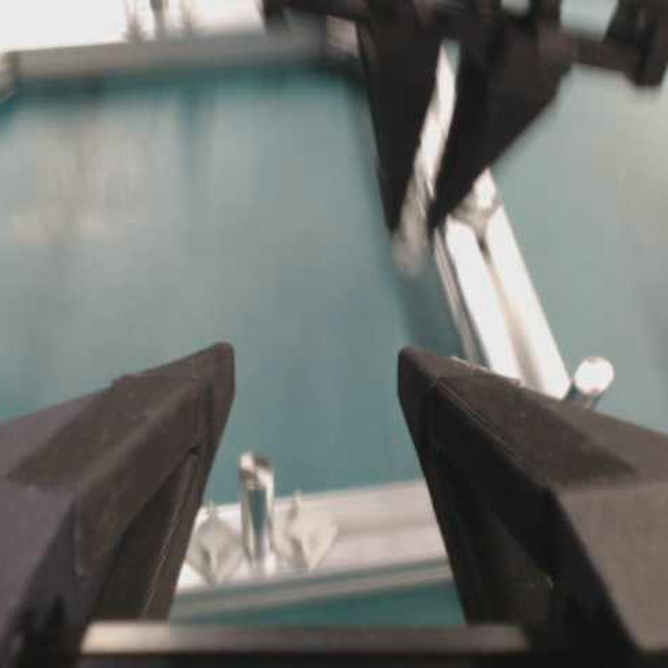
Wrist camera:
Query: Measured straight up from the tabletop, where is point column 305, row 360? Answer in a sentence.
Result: Its height is 0 millimetres.
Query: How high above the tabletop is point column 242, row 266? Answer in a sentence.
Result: Its height is 0 millimetres.
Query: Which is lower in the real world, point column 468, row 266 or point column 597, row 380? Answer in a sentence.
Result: It's point column 468, row 266.
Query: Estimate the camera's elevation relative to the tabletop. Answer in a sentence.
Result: The camera is at 341 millimetres.
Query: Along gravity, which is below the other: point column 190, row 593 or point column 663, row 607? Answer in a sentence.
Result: Point column 190, row 593 is lower.
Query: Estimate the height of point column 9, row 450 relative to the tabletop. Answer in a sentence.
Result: Its height is 274 millimetres.
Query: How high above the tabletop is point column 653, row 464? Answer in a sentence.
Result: It's 279 millimetres up.
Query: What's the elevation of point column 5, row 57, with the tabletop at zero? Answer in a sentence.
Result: Its height is 19 millimetres.
